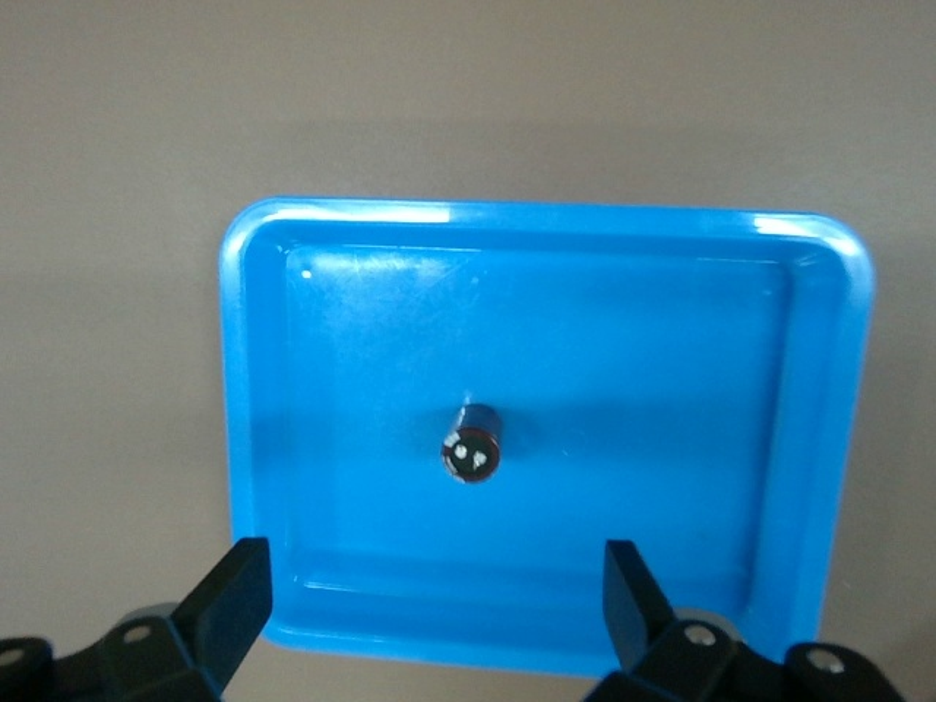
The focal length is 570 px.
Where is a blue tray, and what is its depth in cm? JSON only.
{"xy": [256, 439], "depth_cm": 31.9}
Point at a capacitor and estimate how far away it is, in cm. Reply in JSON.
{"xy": [471, 442], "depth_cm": 28.0}
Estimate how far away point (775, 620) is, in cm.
32.6
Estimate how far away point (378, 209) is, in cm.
28.2
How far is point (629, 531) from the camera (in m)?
0.335
